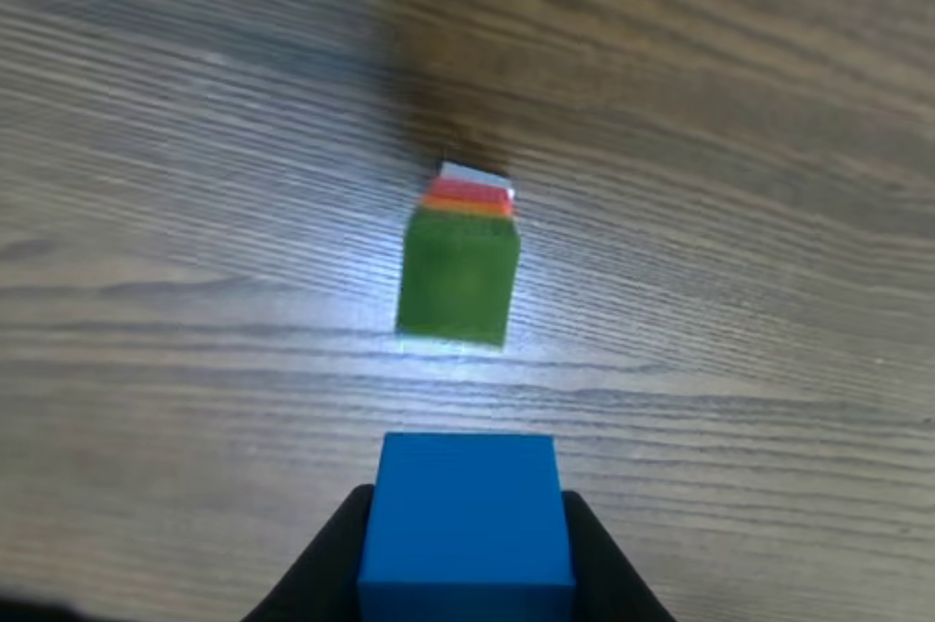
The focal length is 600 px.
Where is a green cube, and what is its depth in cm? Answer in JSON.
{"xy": [457, 284], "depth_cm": 13.5}
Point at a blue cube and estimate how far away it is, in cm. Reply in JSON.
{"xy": [466, 525], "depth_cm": 7.6}
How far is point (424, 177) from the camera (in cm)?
23.1
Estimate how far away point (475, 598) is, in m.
0.070
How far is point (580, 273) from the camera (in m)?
0.244
